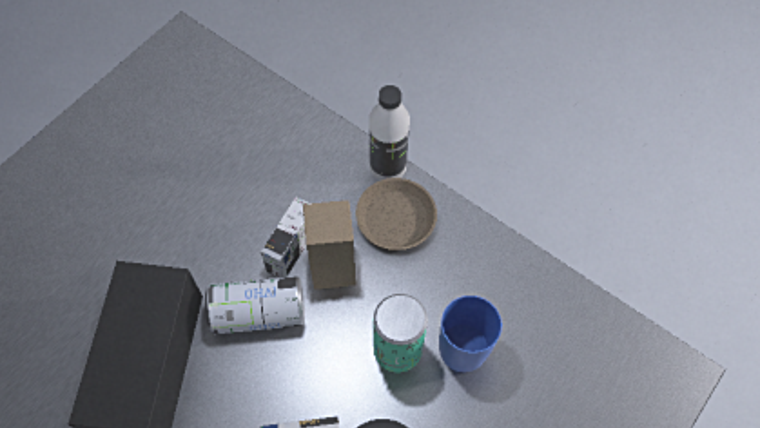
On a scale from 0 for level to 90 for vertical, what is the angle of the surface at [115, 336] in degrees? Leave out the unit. 0
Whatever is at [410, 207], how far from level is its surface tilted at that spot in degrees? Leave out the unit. 1
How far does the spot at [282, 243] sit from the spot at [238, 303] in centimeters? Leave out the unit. 9.9
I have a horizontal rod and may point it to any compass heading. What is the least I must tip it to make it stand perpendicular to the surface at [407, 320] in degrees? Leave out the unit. 90
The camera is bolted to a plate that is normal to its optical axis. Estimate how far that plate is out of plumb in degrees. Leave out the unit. 62
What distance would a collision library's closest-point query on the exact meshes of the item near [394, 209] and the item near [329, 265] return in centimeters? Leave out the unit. 2.1
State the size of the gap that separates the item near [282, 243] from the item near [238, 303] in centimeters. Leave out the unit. 1.3
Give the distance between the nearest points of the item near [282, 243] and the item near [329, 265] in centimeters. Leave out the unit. 1.1
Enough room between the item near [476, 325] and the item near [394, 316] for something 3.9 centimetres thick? no
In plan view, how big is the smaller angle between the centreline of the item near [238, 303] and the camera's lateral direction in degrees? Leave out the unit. 6
